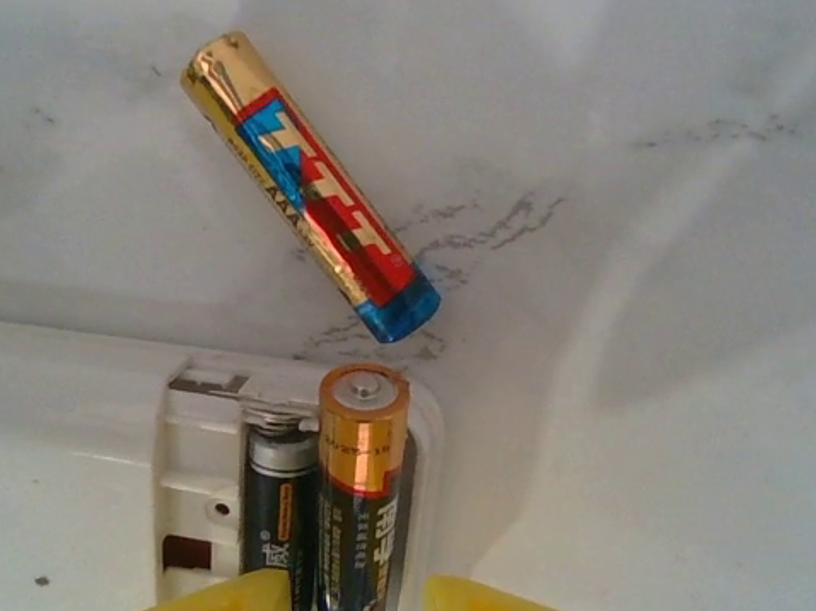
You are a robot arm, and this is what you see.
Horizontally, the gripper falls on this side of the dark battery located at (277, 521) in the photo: right
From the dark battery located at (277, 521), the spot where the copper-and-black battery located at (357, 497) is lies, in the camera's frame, 0.4 in to the right, 0.2 in up and 0.3 in back.
